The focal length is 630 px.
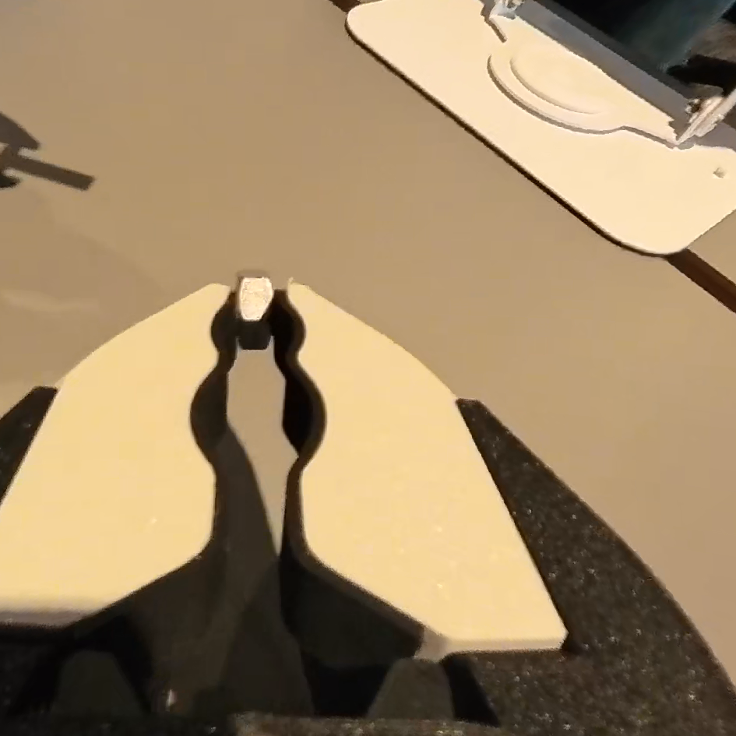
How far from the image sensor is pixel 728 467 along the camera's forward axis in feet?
0.842

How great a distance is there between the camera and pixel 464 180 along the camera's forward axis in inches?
12.15

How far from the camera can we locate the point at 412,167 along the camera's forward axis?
0.991 feet

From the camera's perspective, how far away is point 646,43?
2.188ft

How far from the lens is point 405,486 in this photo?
0.081 m

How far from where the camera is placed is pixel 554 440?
23.6cm

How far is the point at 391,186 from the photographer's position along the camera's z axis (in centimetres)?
28.8
